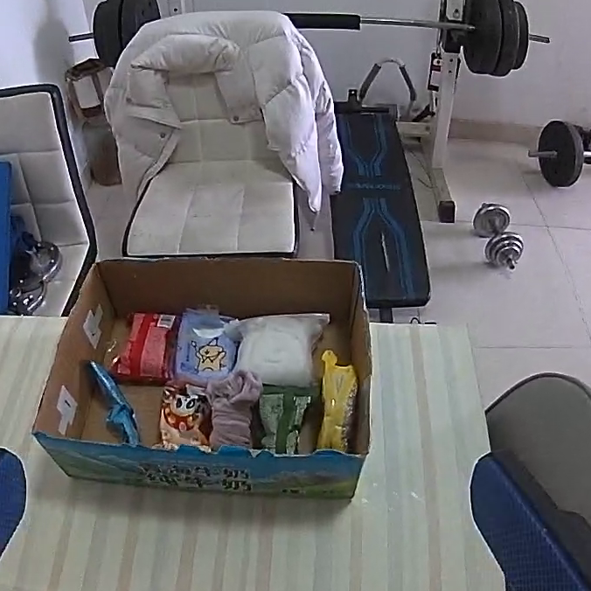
the box at pixel (242,286) measured width (mm) ... 347
closer: the red pack at pixel (145,361) or the white jacket at pixel (261,61) ... red pack
the box at pixel (242,286) range from camera (mm) ... 663
